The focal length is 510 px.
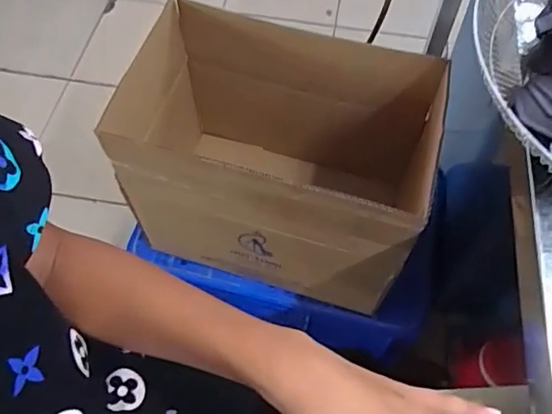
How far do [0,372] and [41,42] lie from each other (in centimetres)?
182.4

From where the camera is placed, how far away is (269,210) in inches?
28.37

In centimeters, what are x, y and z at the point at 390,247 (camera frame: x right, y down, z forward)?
(15.8, 5.6, 70.6)

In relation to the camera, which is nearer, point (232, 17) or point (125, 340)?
point (125, 340)

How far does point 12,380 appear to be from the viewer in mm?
322

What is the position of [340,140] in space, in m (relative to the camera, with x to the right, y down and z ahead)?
(0.128, -0.132, 1.005)

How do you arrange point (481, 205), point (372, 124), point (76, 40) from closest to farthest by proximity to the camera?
point (372, 124) < point (481, 205) < point (76, 40)

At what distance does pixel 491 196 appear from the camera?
3.365ft

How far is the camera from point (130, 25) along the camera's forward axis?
5.865 feet

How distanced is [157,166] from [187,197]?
0.07 meters

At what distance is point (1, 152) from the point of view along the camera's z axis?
13.99 inches

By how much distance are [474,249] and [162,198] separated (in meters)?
0.62

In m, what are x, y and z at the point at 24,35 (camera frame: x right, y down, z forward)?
(-0.901, -0.616, 1.848)

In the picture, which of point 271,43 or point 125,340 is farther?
point 271,43

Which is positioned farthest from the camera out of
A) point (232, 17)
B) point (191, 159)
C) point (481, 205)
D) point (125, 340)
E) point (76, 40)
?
point (76, 40)

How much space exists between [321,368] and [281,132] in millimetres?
746

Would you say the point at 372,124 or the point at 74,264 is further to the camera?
the point at 372,124

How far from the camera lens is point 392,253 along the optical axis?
719 mm

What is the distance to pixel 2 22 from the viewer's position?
1.84 meters

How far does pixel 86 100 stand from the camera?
162.4 cm

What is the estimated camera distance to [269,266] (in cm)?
88.0

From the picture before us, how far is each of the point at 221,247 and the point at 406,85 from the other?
0.41m

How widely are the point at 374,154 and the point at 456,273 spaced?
297mm
